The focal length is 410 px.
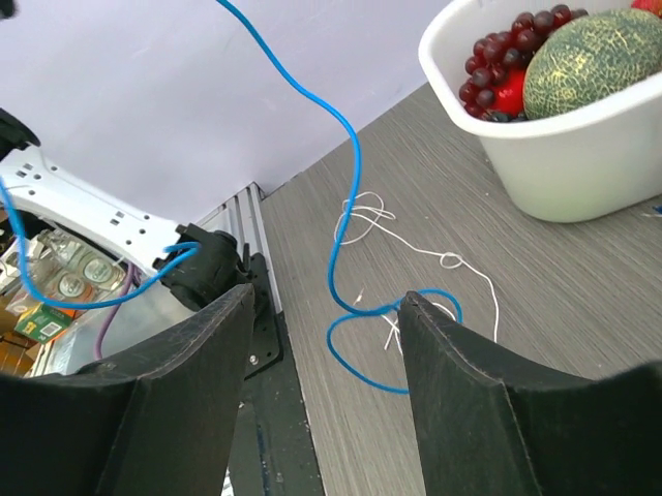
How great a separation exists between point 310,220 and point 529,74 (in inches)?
13.43

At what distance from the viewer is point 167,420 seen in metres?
0.072

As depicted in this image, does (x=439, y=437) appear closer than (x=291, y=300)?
Yes

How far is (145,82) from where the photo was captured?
63.2 cm

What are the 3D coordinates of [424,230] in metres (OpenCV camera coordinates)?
(0.108, -0.020, 0.476)

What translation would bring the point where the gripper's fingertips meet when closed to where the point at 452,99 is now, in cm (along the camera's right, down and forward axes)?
(10.8, -14.8, 20.4)

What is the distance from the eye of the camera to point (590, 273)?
34.6 centimetres

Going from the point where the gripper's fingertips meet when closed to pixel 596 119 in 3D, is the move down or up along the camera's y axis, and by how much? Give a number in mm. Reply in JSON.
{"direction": "up", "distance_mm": 99}

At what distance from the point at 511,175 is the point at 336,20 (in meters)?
0.438

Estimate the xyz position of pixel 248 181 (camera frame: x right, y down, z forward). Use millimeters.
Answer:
(-161, -128, 781)

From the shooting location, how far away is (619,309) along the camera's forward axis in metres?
0.318

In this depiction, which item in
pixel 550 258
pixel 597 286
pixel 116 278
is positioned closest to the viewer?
pixel 597 286

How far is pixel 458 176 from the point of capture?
0.499 m

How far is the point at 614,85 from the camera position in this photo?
1.074 ft

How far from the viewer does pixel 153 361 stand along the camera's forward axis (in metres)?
0.079

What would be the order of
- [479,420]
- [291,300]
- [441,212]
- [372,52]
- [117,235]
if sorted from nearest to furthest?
[479,420] < [117,235] < [441,212] < [291,300] < [372,52]

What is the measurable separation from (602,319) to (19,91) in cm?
79.8

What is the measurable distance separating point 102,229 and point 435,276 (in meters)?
0.356

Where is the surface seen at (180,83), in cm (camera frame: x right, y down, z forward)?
(-24.4, -26.4, 64.5)

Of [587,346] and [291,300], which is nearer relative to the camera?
[587,346]

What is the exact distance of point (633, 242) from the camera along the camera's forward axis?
34.2cm

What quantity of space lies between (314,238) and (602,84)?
37.2 cm

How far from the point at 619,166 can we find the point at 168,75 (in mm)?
616

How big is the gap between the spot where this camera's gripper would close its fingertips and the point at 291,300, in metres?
0.388

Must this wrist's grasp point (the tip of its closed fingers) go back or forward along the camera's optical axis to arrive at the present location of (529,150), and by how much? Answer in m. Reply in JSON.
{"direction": "forward", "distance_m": 0.153}

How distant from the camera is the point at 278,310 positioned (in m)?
0.531

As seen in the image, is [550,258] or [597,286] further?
[550,258]
